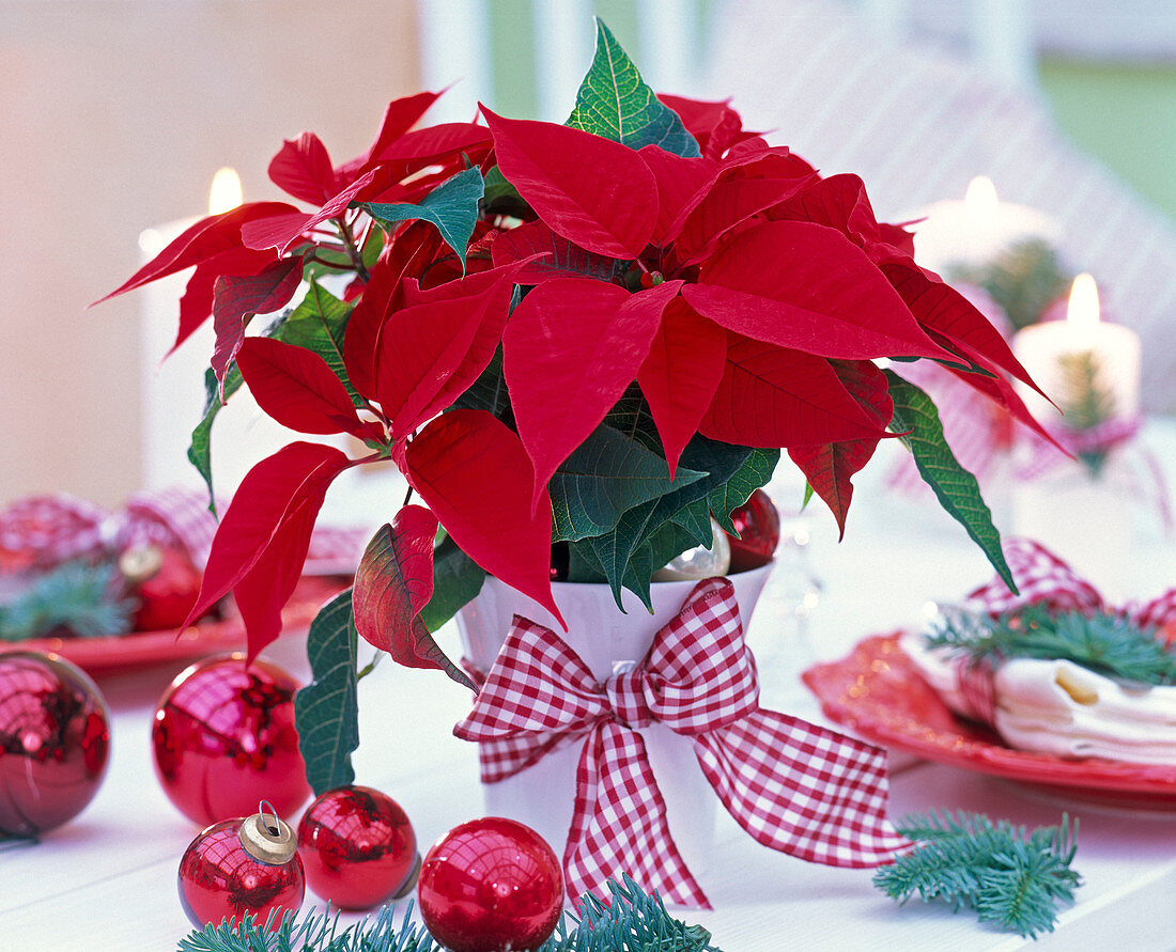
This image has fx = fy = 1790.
> Checking: how far is the checkered ribbon seen at [697, 705] from my camera right now? Answer in a sentence.
The checkered ribbon seen at [697, 705] sits 696 mm from the camera.
> Checking: how far is the spot at pixel [790, 364] from my camera right now? Answer in a sentence.
The spot at pixel [790, 364] sits 634 mm from the camera.
> Checking: how far is the spot at pixel [541, 368] from my camera right now? Answer in a sentence.
The spot at pixel [541, 368] sits 593 mm from the camera.
> Checking: how far is the lit candle seen at [179, 365] from my camera right now? Answer in a sentence.
The lit candle seen at [179, 365] sits 1124 mm from the camera.
> Checking: how far is the white pillar candle seen at [242, 411] from my camera right now? Answer in a sentence.
The white pillar candle seen at [242, 411] sits 1117 mm from the camera.
> Checking: how far is the red plate seen at [184, 643] from my camera right now? Answer in a sentence.
The red plate seen at [184, 643] sits 968 mm from the camera.
> Compute the depth of the white ceramic pot seen at [603, 658] in camera coordinates. Answer in a sentence.
Measured from the camera, the white ceramic pot seen at [603, 658] is 709 mm away.
